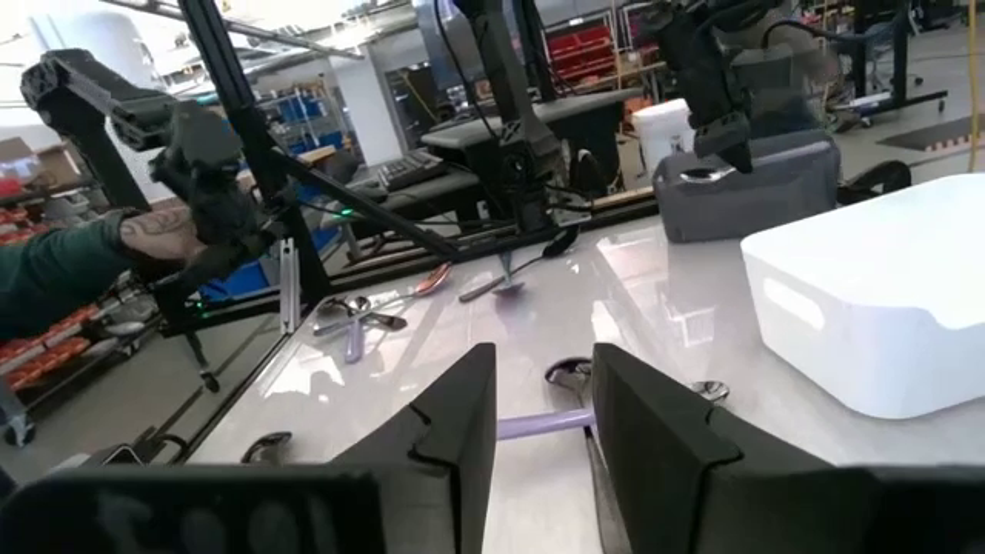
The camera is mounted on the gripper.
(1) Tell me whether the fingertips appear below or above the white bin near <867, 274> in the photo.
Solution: Below
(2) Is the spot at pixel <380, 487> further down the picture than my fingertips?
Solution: Yes
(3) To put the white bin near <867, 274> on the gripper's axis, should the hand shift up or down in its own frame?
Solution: Down
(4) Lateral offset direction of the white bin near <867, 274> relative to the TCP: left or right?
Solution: Right
